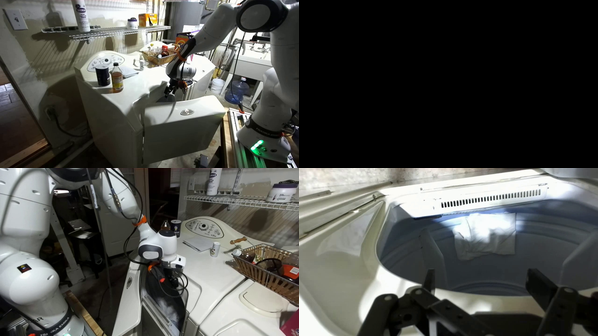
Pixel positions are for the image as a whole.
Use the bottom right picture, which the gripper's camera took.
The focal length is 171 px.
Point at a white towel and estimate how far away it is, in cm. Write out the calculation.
Location: (485, 238)
Edges: (454, 239), (516, 231)
Apparent size = sqrt((516 - 454)^2 + (239 - 231)^2) = 63 px
Physical size ≈ 26.6 cm
Depth = focal length * physical size / apparent size = 171 * 26.6 / 63 = 72.2 cm
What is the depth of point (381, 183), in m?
0.830
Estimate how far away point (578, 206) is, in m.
0.509
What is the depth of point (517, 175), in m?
0.537
